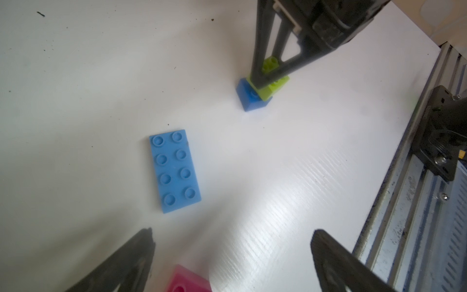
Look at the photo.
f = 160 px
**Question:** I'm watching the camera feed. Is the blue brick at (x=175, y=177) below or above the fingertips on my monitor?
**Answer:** The blue brick at (x=175, y=177) appears above the fingertips in the frame.

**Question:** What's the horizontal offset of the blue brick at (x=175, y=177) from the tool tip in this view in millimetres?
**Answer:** 48 mm to the left to line up with the blue brick at (x=175, y=177).

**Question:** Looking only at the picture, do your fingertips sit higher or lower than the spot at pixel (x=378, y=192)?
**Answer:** The fingertips are lower in the picture.

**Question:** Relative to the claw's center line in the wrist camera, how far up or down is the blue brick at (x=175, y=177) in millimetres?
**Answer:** 3 mm up in the tool frame.

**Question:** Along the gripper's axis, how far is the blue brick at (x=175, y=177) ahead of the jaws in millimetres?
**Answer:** It's 50 mm.

